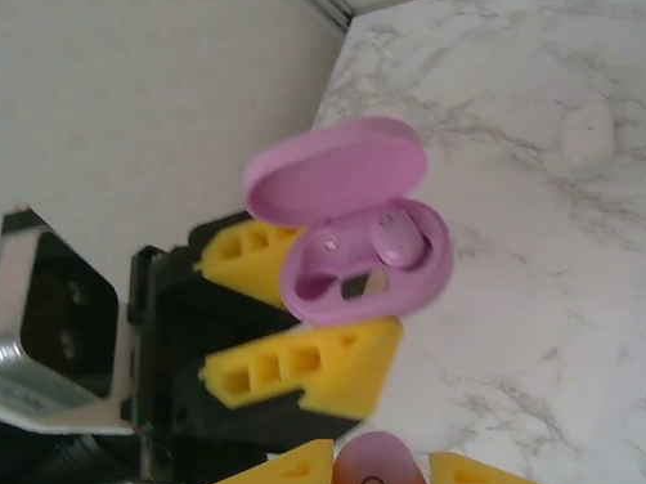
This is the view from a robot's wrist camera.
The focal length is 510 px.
Give the 3D distance separating the lid at (340,170) and the seated earbud at (398,241). Give it in cm. No need to be exact. Answer: 3 centimeters
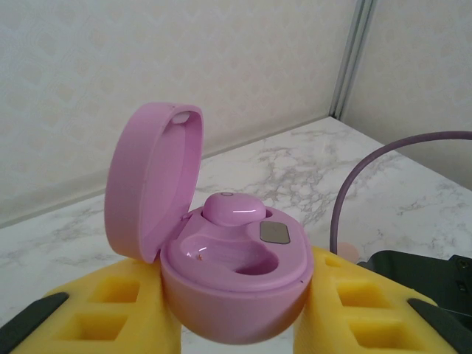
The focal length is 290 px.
Give the 3D distance separating the pink-purple charging case at (237,285) and the seated earbud at (225,209). Give it in cm. No need to be exact. Answer: 3 centimeters
